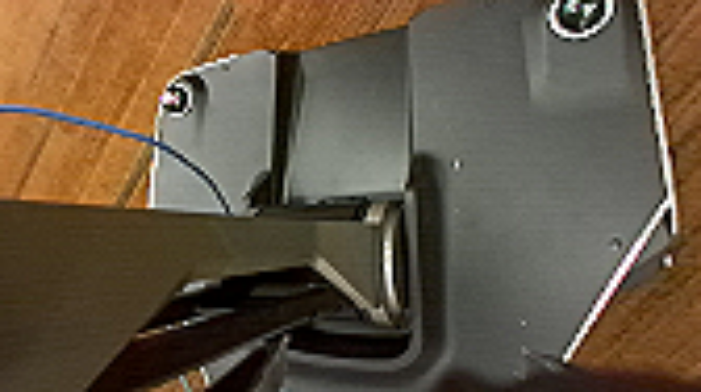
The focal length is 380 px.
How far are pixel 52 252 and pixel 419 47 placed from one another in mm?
412

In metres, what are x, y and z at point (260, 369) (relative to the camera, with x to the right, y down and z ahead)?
(-0.025, 0.049, 0.107)

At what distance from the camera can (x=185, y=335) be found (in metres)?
0.178

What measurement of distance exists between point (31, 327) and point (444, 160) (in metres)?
0.361

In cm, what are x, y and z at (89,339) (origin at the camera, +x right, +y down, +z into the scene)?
(-9.0, 5.0, 13.0)

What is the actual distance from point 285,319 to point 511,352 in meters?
0.238

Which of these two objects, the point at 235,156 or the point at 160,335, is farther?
the point at 235,156

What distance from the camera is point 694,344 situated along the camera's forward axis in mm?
414

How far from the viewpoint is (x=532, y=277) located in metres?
0.364

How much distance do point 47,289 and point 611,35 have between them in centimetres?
46.5

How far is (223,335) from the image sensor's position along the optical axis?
192 millimetres

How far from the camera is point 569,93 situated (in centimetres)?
37.5

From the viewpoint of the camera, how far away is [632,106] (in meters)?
0.353

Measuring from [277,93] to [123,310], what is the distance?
421mm

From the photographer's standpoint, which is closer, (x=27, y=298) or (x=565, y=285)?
(x=27, y=298)

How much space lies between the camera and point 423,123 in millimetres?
422

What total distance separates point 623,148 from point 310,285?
31.4 cm

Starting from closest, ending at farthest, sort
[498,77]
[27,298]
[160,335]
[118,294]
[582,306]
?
[27,298] < [118,294] < [160,335] < [582,306] < [498,77]

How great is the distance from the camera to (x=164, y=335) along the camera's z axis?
17.4 centimetres

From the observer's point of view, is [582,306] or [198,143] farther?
[198,143]

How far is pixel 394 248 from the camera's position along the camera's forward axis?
1.120 ft

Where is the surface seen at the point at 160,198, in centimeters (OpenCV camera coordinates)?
(-28.8, 0.3, 57.5)

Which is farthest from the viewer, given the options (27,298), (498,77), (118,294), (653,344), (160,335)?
(653,344)
